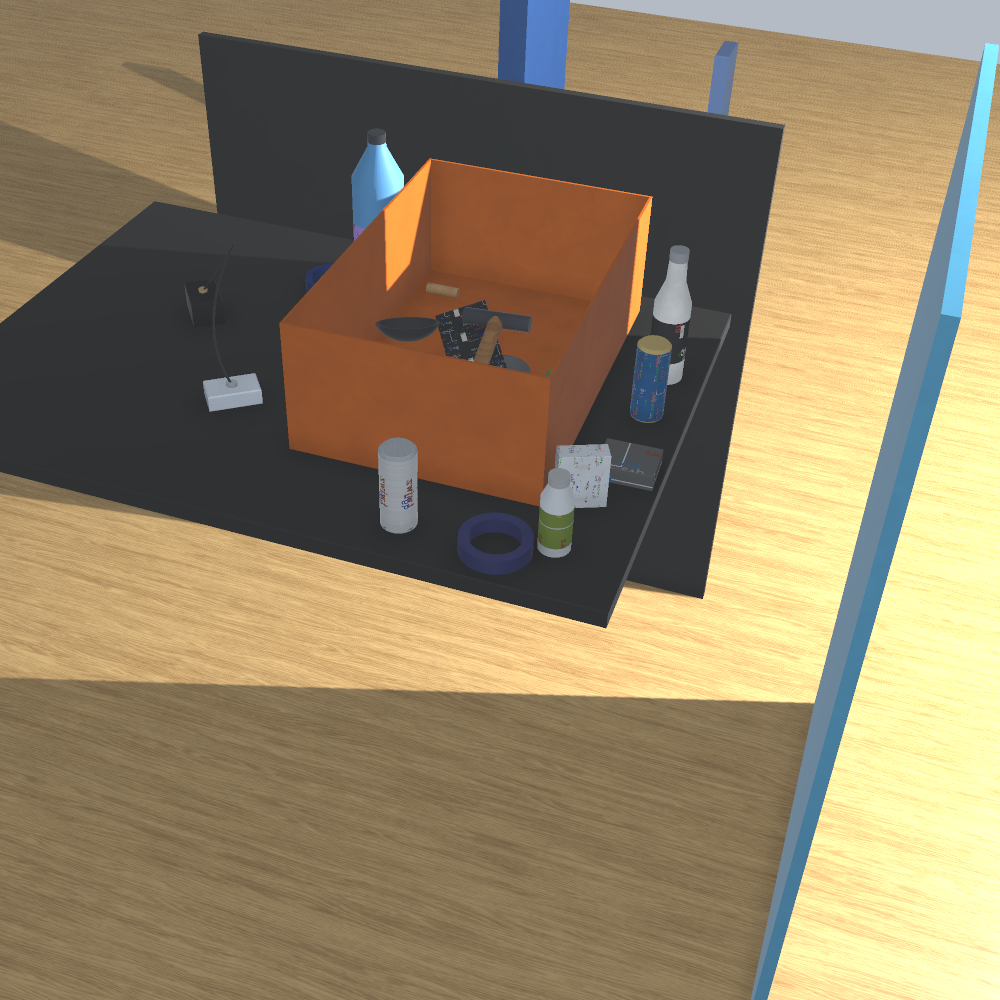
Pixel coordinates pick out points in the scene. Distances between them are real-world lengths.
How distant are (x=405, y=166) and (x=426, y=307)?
493mm

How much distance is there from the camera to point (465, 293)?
2401 millimetres

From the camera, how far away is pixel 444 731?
2.78 metres

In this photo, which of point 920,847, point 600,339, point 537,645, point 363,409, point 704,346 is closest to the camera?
point 363,409

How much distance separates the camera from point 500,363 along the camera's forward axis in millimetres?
2090

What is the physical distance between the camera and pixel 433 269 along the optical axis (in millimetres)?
2462

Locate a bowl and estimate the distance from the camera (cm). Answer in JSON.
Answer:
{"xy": [407, 328], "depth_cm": 221.5}

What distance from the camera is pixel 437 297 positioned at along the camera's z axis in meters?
2.39

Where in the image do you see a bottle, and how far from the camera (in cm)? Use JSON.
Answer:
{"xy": [556, 515], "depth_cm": 179.5}

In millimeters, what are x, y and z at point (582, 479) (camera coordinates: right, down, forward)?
(117, -29, 1896)

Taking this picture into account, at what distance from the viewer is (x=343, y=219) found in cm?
283.5

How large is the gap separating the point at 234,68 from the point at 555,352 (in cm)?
100.1

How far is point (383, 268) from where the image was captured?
2.22m

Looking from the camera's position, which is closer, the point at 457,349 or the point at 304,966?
the point at 457,349

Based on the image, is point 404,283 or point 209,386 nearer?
point 209,386

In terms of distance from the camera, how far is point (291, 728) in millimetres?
2770

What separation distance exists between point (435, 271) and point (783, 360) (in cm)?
178.4

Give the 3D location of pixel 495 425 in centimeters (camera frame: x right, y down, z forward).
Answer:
(-0.6, -10.4, 186.8)

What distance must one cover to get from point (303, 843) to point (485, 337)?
3.507 ft
